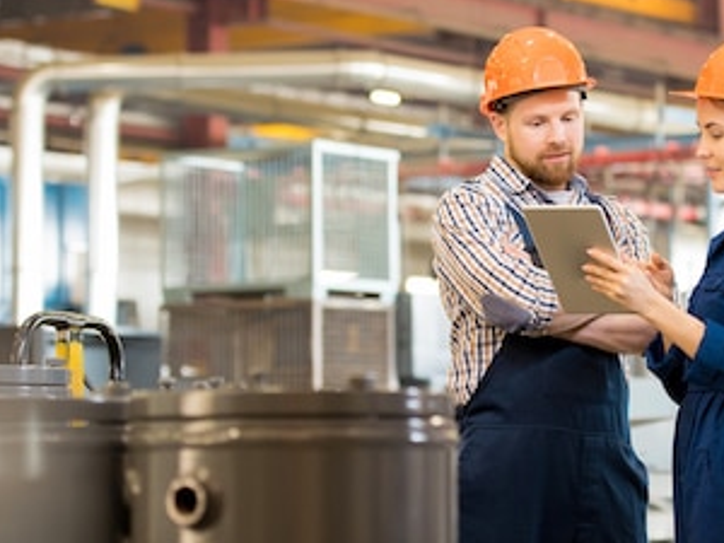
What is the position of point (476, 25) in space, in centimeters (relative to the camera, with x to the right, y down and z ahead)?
(84, -180, 1624)

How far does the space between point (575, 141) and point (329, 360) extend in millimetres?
7044

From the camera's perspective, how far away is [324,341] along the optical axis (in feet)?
37.5

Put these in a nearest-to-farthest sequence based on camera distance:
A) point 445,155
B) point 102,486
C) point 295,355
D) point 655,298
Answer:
point 102,486 < point 655,298 < point 295,355 < point 445,155

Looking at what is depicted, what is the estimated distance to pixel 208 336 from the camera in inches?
472

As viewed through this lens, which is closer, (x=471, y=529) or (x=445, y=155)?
(x=471, y=529)

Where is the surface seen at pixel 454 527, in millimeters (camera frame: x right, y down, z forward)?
(118, 326, 2812)

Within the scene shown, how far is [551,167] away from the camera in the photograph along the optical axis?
441cm

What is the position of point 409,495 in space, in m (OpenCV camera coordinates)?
(0.06, 0.28, 2.71)

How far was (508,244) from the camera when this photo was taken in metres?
4.29

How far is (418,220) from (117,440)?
15910 mm

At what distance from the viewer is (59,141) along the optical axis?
1994 cm

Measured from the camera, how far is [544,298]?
416 centimetres

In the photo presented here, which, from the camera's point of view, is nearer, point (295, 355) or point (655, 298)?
point (655, 298)

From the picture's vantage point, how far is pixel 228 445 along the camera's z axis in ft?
8.77

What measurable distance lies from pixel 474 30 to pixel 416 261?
3271 millimetres

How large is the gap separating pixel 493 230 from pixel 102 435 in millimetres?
1620

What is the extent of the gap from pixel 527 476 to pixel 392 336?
7.67 m

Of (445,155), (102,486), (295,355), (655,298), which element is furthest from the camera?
(445,155)

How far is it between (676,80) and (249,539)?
17.9 meters

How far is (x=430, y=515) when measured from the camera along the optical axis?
274cm

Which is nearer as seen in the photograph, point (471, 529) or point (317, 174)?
point (471, 529)

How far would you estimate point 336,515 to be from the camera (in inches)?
104
